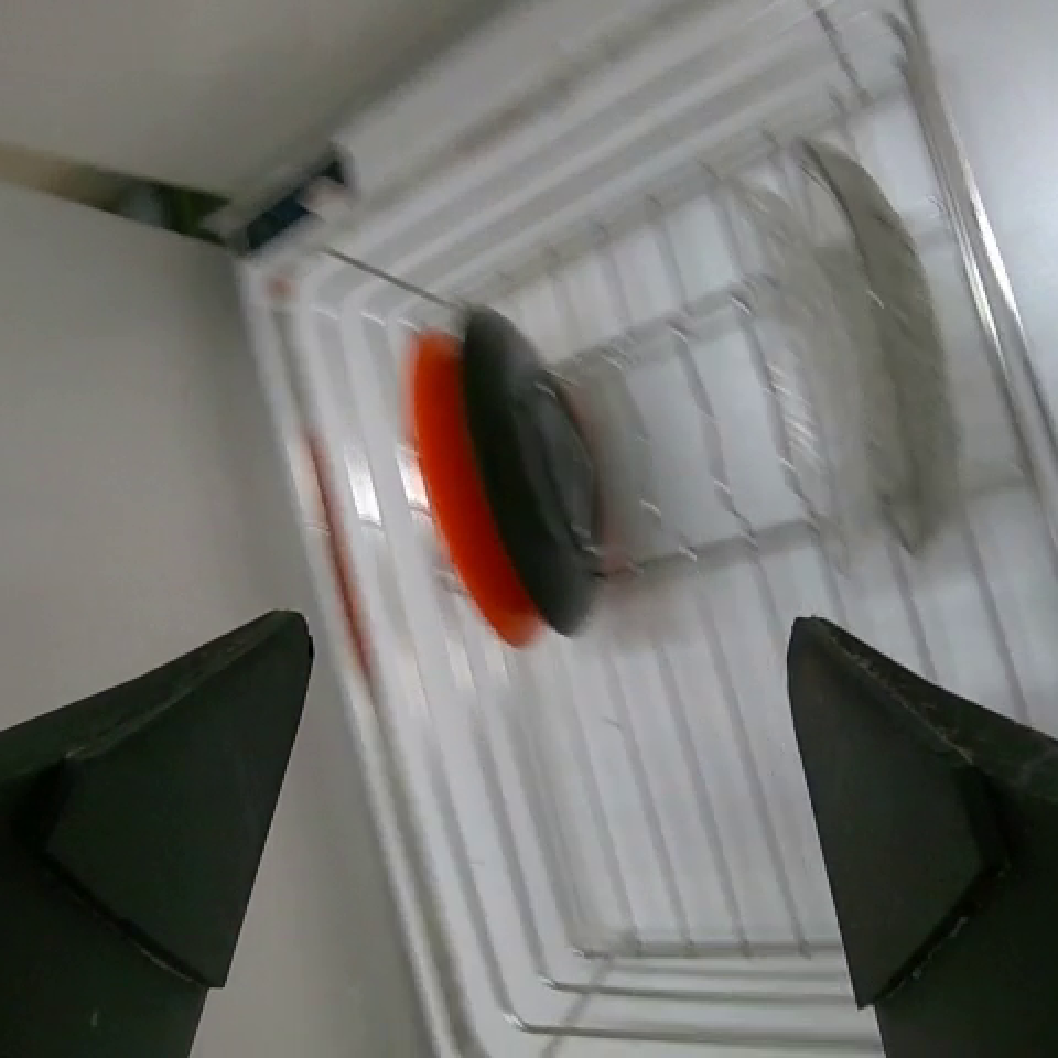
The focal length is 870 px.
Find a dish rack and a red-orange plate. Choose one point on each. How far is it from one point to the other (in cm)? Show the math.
Dish rack: at (594, 810), depth ~ 47.0 cm
Red-orange plate: at (441, 439), depth ~ 32.9 cm
Offset in the image plane ~ 19.5 cm
Depth offset = 47.0 - 32.9 = 14.1 cm
Straight-line distance = sqrt(offset in the image plane**2 + depth offset**2) = sqrt(19.5**2 + 14.1**2) = 24.1 cm
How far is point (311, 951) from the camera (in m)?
0.553
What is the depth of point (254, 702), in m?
0.126
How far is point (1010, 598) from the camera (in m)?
0.356
